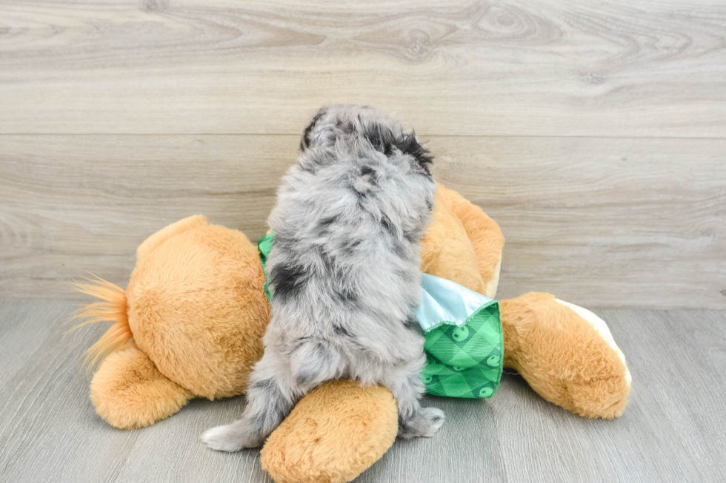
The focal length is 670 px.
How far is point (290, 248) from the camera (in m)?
0.542
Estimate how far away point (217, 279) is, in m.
0.636
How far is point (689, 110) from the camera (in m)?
0.725
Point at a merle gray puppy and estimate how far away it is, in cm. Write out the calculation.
Position in the image: (344, 274)
Edges: (258, 445), (377, 111)
Size in the image = sqrt((377 - 258)^2 + (445 - 111)^2) = 355 px
Actual size ≈ 28.9 cm
Depth = focal length * actual size / size in the image = 670 * 28.9 / 355 = 54.5 cm
